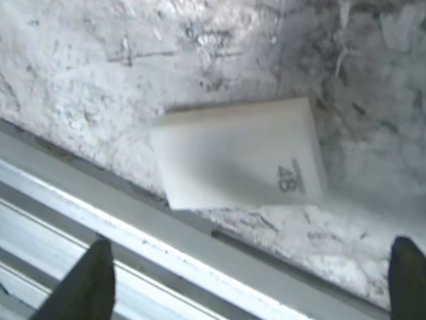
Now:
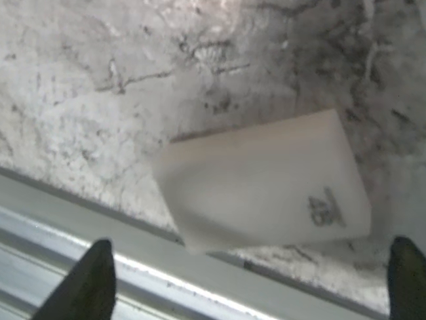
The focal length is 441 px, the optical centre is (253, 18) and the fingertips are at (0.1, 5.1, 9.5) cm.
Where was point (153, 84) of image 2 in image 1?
[158, 61]
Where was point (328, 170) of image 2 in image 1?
[296, 149]
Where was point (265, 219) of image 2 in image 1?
[238, 187]
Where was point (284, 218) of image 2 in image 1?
[255, 188]
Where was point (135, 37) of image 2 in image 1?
[148, 19]
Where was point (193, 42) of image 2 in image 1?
[197, 29]
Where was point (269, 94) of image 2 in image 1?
[255, 80]
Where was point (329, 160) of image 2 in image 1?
[298, 140]
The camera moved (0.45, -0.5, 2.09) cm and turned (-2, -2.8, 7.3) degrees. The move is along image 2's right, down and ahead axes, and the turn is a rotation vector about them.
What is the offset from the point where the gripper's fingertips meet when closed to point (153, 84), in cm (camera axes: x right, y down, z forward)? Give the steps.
Match in image 1: (158, 61)
Lens distortion: small
Without the rotation = (158, 61) rotated by (2, 2.8, -7.3) degrees = (186, 55)
Shift in x = 186 − 153 = 33 px
Pixels from centre = 186 − 253 = -67 px
Depth = (focal length × move right − pixels from centre × move ahead) / shift = (441 × 0.45 − (-67) × 2.09) / 33 = (198.45 − (-140.03)) / 33 = 338.48 / 33 = 10.3 cm
Right of the camera = (x − centre x) × depth / focal length = (153 − 253) × 10.3 / 441 = -2.3 cm
Down from the camera = (y − centre y) × depth / focal length = (84 − 18) × 10.3 / 441 = 1.5 cm
From the fingertips = (right, down, depth) − fingertips = (-2.3, 1.5, 10.3) − (0.1, 5.1, 9.5) = (-2.4, -3.6, 0.8) cm
If I closed now, would that point be between the fingertips? no
